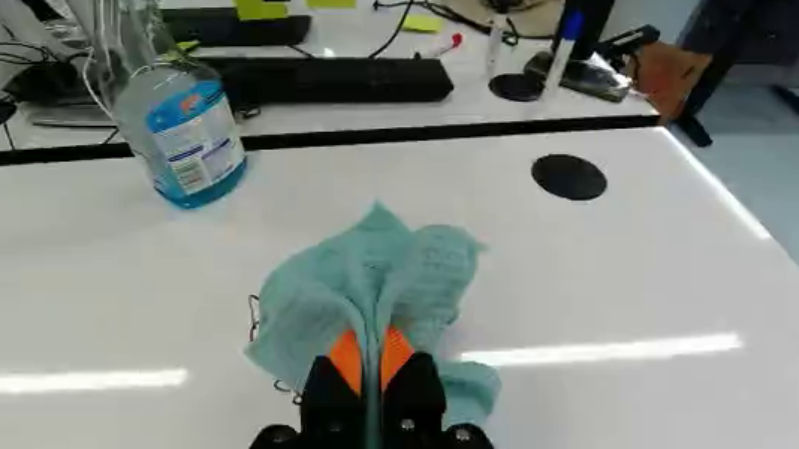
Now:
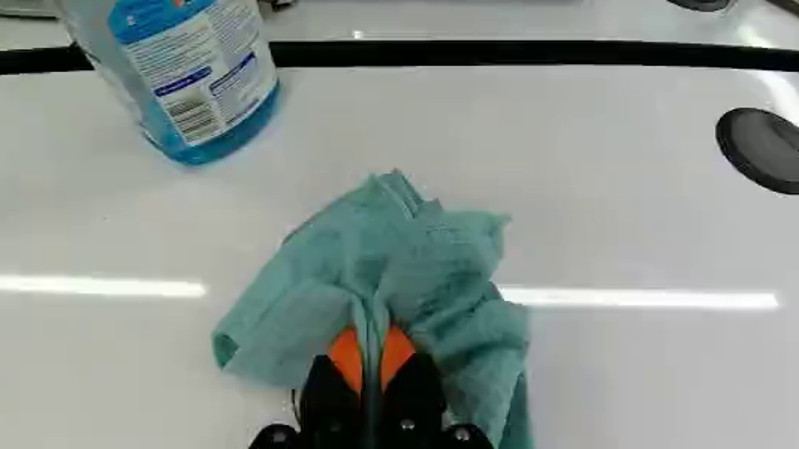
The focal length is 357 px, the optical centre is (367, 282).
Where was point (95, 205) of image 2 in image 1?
[119, 235]
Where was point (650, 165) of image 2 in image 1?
[487, 191]
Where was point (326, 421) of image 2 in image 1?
on the gripper
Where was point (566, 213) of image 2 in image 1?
[432, 220]
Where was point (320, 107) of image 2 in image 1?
[274, 171]
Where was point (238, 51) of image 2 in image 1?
[220, 138]
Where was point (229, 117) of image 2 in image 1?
[213, 176]
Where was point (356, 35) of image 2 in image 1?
[298, 130]
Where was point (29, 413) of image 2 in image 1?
[68, 357]
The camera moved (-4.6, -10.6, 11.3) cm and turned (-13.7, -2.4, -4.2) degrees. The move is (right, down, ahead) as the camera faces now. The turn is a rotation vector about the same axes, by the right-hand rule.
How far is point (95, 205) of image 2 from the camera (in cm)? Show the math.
In image 1: (119, 235)
Lens distortion: small
With the camera's turn undone = (119, 235) rotated by (13.7, 2.4, 4.2) degrees = (132, 127)
Disparity in y = 127 - 205 = -78 px
Pixels from centre = 127 - 282 = -155 px
Depth = (focal length * move down - pixels from centre * move ahead) / disparity = (357 * (-10.6) - (-155) * 11.3) / (-78) = (-3784.2 - (-1751.5)) / (-78) = -2032.7 / (-78) = 26.1 cm
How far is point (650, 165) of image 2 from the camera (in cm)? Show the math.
In image 1: (487, 191)
Lens distortion: small
With the camera's turn undone = (487, 191) rotated by (13.7, 2.4, 4.2) degrees = (527, 101)
Disparity in x = 527 - 650 = -123 px
Pixels from centre = 527 - 367 = 160 px
Depth = (focal length * move right - pixels from centre * move ahead) / disparity = (357 * (-4.6) - 160 * 11.3) / (-123) = (-1642.2 - 1808) / (-123) = -3450.2 / (-123) = 28.1 cm
